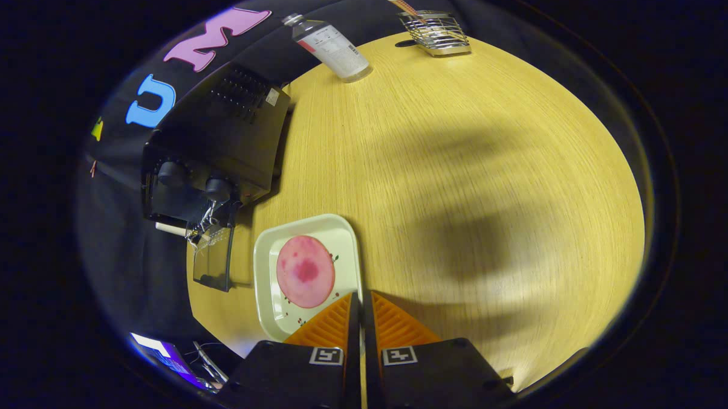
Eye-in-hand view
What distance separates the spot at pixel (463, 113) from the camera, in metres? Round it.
0.16

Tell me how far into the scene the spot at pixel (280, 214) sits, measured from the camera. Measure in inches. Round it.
10

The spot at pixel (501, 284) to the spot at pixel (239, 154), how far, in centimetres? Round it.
30

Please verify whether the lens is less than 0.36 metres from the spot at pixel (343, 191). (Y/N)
Y

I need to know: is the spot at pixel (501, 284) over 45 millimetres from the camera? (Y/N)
Y

